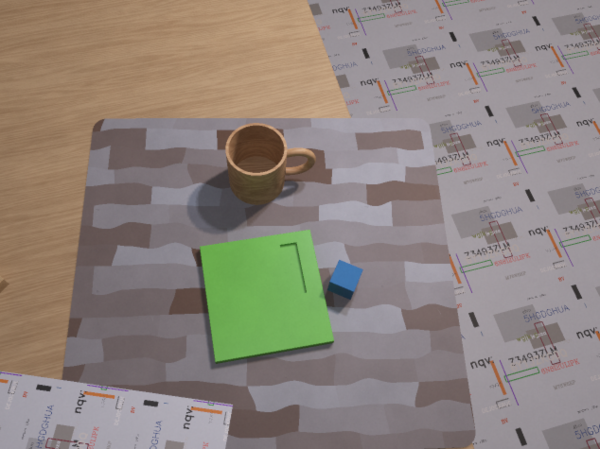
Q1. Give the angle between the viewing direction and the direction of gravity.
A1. 25 deg

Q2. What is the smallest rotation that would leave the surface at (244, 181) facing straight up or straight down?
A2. 89 deg

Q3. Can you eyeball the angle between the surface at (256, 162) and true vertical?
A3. 89 deg

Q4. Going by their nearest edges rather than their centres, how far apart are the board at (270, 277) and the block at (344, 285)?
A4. 0.6 centimeters

